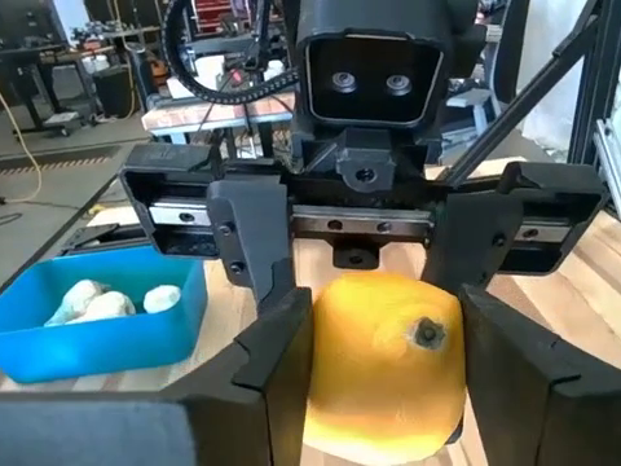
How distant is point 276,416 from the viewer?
2.80 inches

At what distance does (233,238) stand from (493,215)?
95mm

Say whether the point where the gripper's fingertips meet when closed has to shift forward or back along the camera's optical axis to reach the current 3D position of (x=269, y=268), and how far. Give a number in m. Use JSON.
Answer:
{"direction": "forward", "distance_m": 0.040}

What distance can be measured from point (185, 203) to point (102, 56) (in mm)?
5765

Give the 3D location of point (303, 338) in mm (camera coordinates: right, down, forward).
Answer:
(-1, 22, 89)

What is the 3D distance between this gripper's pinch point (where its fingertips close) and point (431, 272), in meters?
0.048

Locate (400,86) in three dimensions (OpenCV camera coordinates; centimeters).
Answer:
(3.1, -5.0, 14.1)

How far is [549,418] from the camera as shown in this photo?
6.1 centimetres

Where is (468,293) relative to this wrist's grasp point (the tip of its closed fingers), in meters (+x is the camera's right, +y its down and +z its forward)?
(0.018, -0.006, -0.011)

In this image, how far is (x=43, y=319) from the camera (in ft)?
1.546

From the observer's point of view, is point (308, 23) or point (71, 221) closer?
point (308, 23)

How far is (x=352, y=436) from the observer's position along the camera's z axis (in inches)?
3.64

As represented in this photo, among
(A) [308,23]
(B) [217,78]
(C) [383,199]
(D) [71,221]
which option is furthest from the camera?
(D) [71,221]

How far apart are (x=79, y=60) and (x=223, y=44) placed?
125.53 inches

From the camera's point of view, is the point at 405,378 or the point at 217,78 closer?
the point at 405,378

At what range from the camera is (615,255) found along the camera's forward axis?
44.5 cm

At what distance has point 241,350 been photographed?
71 mm

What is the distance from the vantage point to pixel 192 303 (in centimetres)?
41.9

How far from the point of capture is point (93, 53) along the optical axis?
490.3 cm

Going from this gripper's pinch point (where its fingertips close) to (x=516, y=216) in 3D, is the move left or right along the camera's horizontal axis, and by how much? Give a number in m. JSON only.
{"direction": "right", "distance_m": 0.053}

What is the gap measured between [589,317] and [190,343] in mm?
378

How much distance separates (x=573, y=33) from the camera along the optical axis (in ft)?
1.589

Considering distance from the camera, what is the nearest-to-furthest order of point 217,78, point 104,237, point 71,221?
point 104,237
point 217,78
point 71,221

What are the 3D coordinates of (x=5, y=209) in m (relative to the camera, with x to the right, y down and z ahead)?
(-2.314, -0.182, 3.384)

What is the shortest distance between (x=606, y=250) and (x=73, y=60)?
562.1cm

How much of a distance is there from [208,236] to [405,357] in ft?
0.385
